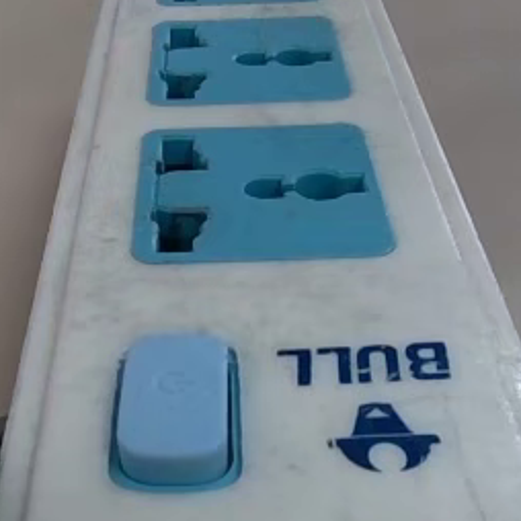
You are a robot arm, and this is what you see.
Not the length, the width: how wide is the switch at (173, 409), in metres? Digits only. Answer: 0.011
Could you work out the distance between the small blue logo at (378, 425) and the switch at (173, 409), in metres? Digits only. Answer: 0.021
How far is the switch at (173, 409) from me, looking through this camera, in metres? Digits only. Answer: 0.078
